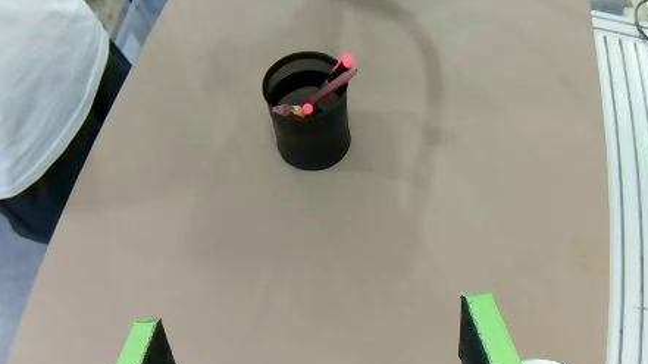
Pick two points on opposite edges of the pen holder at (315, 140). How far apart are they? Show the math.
Physical size ≈ 12.4 cm
Opposite edges: (295, 53), (325, 168)
Size in the image = √((325 − 295)² + (168 − 53)²) = 119 px
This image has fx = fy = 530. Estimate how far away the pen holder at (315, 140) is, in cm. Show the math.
Depth = focal length × physical size / size in the image = 530 × 12.4 / 119 = 55.2 cm
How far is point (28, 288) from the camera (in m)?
1.548
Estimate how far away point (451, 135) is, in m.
0.581
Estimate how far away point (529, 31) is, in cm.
64.7
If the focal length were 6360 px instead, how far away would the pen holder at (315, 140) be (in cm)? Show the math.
Depth = focal length × physical size / size in the image = 6360 × 12.4 / 119 = 662.7 cm
